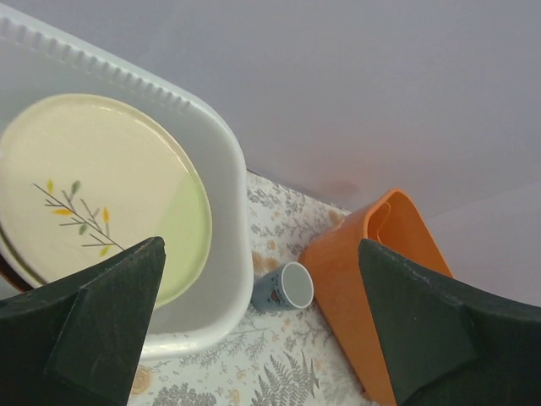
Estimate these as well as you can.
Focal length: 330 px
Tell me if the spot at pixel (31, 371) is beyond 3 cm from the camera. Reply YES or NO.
YES

